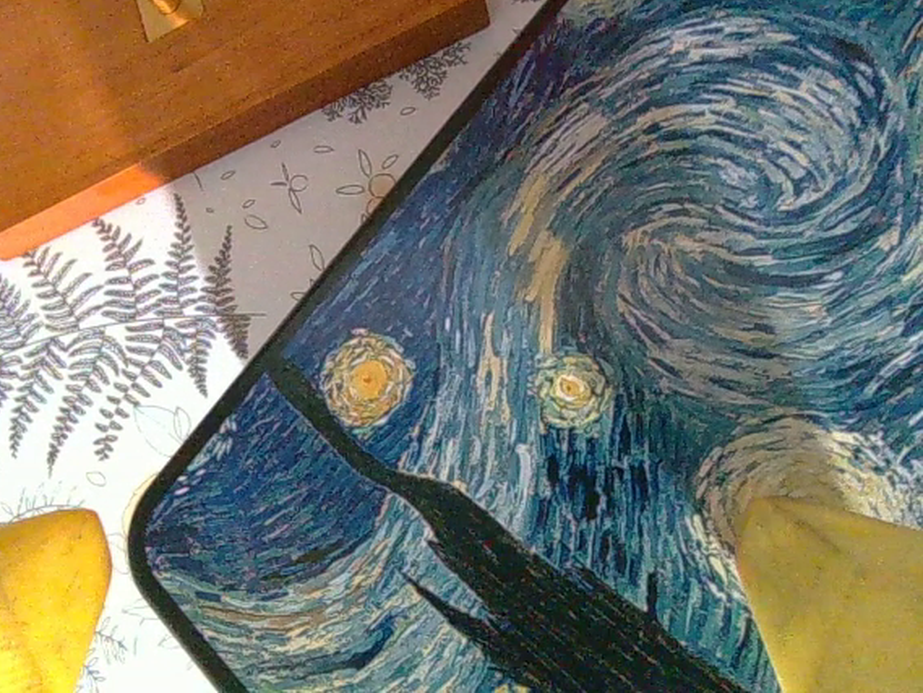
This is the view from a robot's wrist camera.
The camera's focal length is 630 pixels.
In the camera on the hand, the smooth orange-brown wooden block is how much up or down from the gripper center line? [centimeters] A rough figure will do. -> 3 up
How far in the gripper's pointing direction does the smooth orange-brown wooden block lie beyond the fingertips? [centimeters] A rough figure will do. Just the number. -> 18
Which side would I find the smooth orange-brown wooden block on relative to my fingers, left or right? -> left
